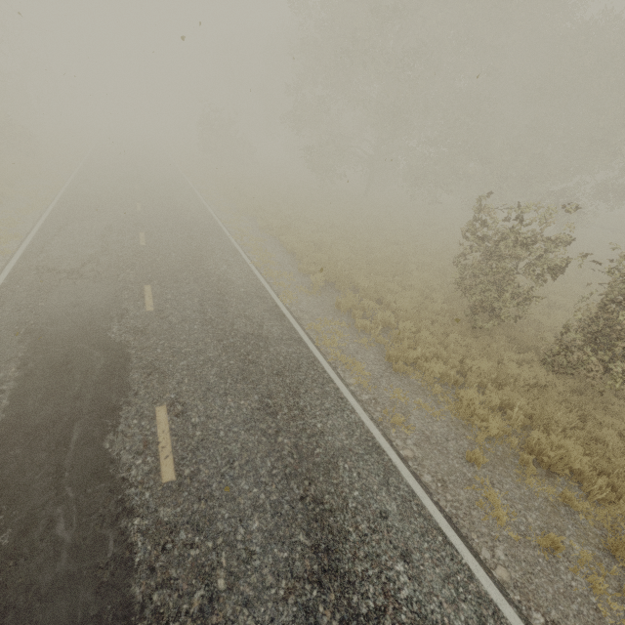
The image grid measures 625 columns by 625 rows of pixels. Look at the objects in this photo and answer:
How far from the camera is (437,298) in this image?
39.3ft

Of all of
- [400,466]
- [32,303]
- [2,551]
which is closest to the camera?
[2,551]

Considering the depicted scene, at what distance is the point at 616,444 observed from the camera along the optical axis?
663cm

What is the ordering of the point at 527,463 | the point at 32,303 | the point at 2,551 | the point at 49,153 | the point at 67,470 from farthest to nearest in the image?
the point at 49,153 → the point at 32,303 → the point at 527,463 → the point at 67,470 → the point at 2,551

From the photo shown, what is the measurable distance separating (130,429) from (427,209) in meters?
27.3

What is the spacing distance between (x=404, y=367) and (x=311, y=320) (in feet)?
10.1

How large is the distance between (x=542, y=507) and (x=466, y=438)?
59.8 inches

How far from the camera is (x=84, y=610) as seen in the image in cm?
334

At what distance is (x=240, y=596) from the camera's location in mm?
3611

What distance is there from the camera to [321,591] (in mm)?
3766

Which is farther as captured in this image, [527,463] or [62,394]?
[527,463]

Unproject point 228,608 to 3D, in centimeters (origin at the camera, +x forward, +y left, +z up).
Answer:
(350, 95, -332)

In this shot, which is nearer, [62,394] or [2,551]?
[2,551]

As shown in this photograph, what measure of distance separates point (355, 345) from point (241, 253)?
683cm

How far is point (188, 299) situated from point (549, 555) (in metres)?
9.31

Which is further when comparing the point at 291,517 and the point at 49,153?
the point at 49,153

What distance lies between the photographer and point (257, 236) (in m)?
15.6

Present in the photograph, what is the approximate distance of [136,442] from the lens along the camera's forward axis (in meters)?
5.04

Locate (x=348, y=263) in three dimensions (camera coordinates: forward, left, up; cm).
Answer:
(1388, -158, 219)

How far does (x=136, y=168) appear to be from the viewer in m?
25.0

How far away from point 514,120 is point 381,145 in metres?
10.3

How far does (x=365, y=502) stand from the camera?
4.80m
